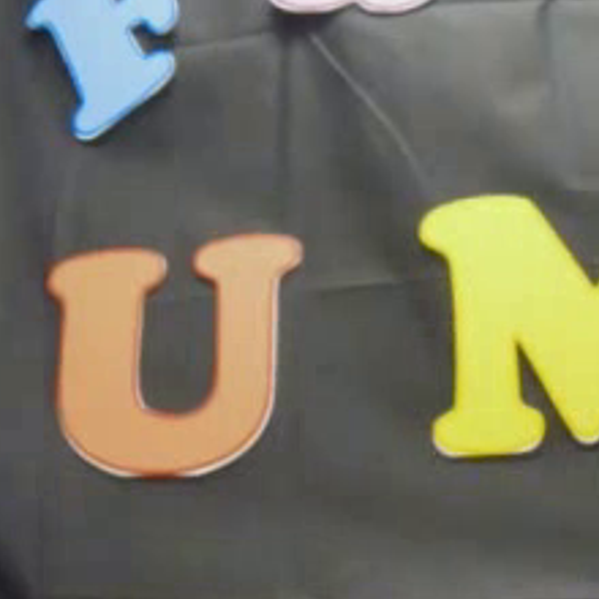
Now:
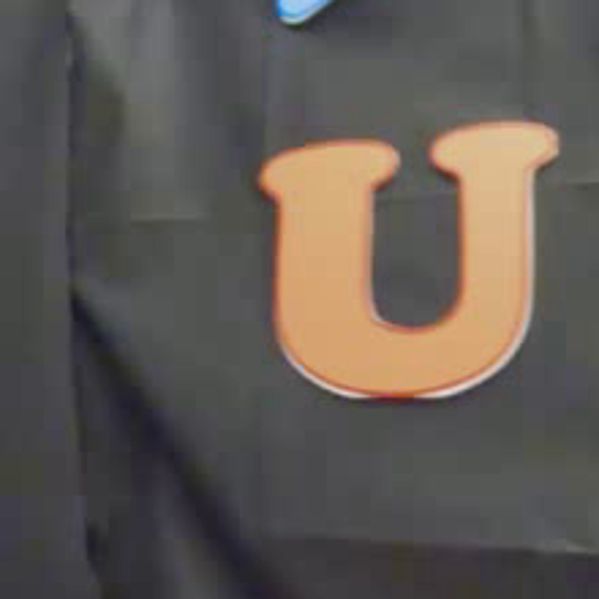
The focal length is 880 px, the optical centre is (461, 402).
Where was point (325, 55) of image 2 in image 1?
[109, 171]
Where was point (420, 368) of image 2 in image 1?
[180, 449]
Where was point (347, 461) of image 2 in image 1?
[118, 531]
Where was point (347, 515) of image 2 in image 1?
[116, 577]
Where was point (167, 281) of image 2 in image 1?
out of view
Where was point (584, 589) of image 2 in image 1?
out of view
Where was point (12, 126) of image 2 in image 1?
out of view
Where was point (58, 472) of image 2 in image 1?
out of view
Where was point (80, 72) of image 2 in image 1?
out of view
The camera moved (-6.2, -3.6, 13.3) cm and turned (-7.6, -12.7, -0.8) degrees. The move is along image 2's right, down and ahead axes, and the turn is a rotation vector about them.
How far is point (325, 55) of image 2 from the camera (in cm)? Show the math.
Same point in image 1: (109, 171)
Lens distortion: too large to triangulate
Depth ≈ 90.3 cm
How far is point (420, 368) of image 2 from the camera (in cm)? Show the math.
Same point in image 1: (180, 449)
Lens distortion: too large to triangulate
Depth ≈ 84.7 cm
